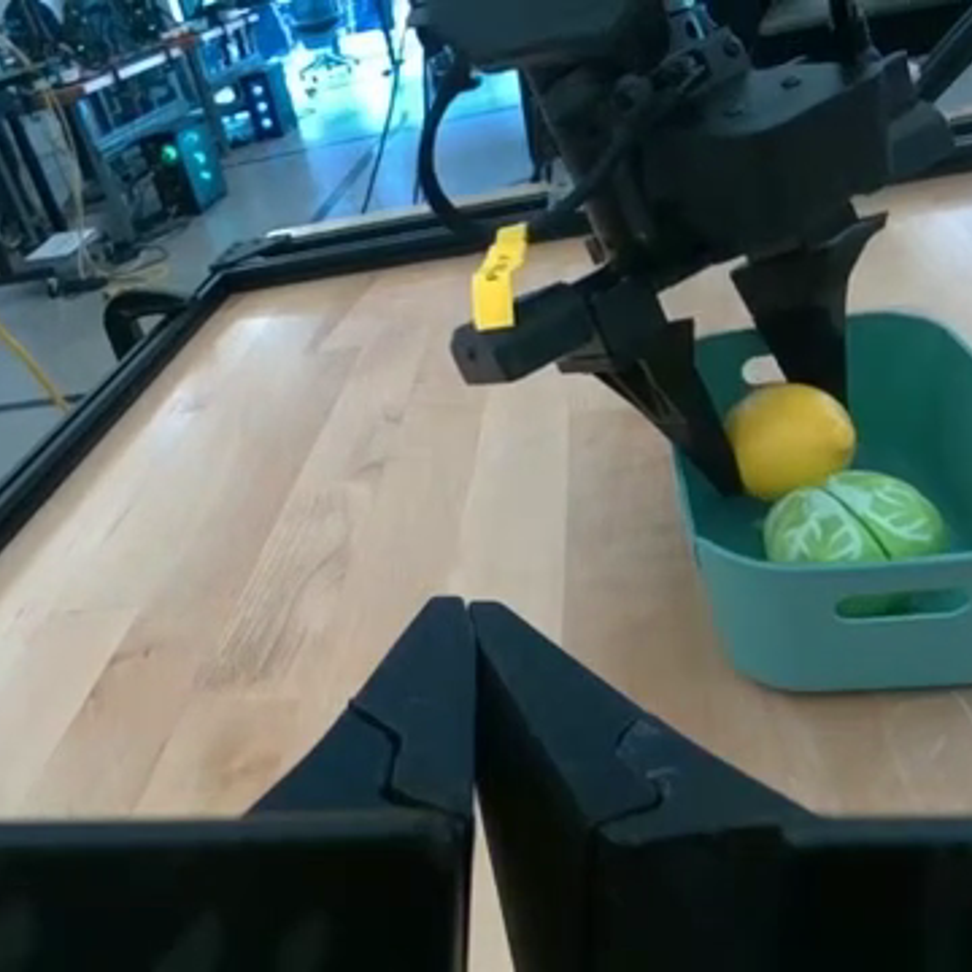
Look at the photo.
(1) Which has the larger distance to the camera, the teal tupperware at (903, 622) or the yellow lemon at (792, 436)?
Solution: The yellow lemon is further.
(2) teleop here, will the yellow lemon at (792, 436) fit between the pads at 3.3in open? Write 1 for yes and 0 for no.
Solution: 1
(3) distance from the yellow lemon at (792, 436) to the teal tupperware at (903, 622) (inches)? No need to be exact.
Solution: ~3in
